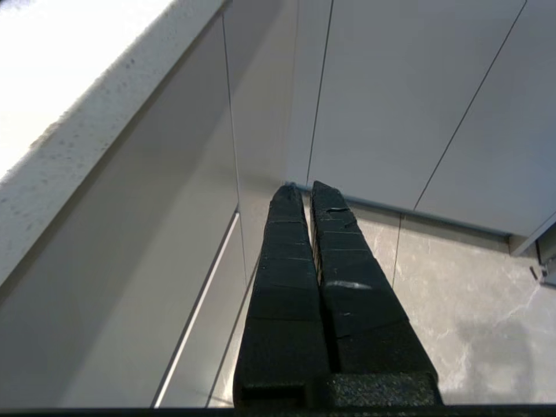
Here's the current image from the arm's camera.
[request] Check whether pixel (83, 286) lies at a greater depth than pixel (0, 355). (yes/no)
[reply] Yes.
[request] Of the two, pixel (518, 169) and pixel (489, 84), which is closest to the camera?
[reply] pixel (489, 84)
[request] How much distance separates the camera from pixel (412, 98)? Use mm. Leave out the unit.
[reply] 809
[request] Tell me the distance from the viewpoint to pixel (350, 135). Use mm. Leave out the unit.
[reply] 925
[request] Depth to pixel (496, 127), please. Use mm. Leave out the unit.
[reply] 807
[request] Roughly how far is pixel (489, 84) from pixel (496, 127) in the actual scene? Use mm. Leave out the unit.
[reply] 108
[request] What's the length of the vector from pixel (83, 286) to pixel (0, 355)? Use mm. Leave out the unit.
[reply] 59
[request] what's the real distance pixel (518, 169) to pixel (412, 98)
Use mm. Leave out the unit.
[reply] 314
